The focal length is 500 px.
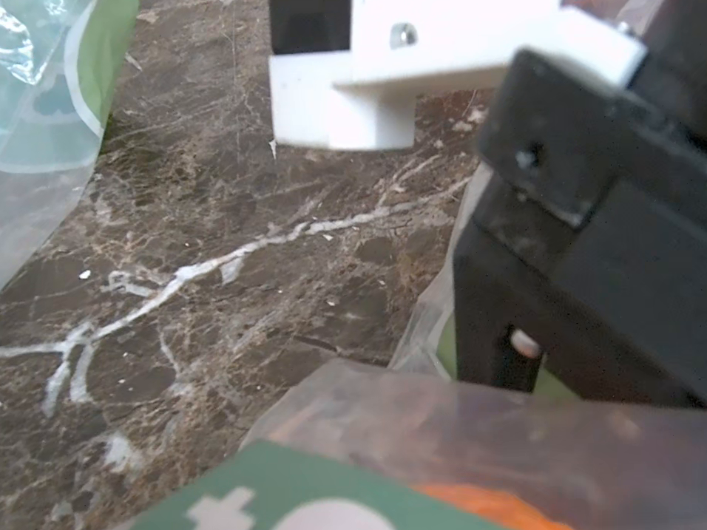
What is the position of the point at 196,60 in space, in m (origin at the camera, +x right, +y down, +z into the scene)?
(-0.089, -0.109, 0.311)

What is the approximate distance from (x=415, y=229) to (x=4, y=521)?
0.166 meters

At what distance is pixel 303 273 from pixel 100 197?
101 millimetres

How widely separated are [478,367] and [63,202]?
19.9 centimetres

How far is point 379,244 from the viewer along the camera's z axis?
0.211m

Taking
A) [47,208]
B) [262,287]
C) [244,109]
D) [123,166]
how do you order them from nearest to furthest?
[262,287] → [47,208] → [123,166] → [244,109]

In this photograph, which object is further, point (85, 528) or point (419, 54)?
point (85, 528)

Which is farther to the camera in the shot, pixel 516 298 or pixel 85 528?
pixel 85 528

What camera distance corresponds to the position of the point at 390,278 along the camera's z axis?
19.9 centimetres

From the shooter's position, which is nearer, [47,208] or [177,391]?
[177,391]

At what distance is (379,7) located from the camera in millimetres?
102

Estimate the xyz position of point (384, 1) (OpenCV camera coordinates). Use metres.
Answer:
(0.007, -0.048, 0.101)

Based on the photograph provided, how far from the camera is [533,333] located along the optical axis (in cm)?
8.3

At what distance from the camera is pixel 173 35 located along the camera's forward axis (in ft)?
1.084

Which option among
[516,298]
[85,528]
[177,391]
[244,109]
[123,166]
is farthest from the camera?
[244,109]

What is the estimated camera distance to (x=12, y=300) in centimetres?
19.8

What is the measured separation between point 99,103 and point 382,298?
0.491 ft

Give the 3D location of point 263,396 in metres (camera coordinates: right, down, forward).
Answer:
(-0.029, 0.042, 0.167)

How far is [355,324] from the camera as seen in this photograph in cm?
18.5

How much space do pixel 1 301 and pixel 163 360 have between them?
6.9 cm

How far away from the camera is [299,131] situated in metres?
0.120

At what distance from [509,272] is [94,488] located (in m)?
0.137

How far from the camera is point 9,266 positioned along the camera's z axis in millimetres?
204
